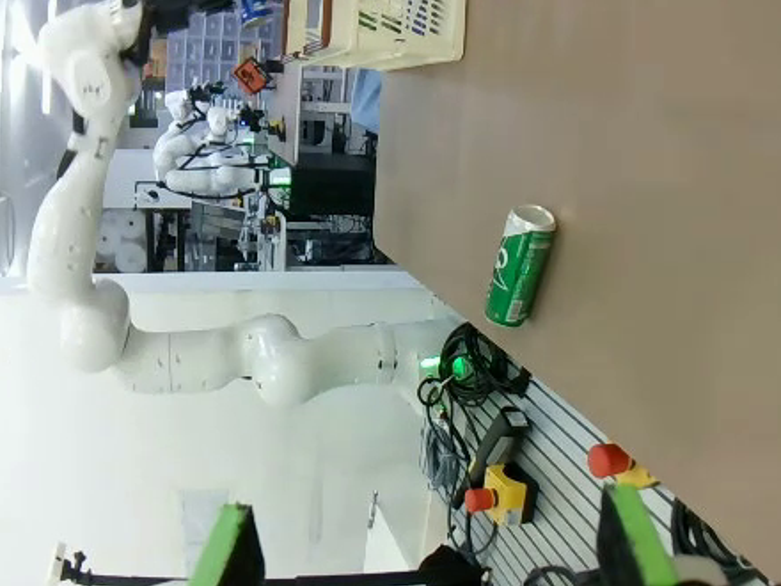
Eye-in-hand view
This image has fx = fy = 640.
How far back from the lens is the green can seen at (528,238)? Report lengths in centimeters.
66.2 centimeters or so.
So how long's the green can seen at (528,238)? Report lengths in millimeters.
I make the green can seen at (528,238) about 137 millimeters.
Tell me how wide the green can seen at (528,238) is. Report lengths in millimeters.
Approximately 51 millimeters.
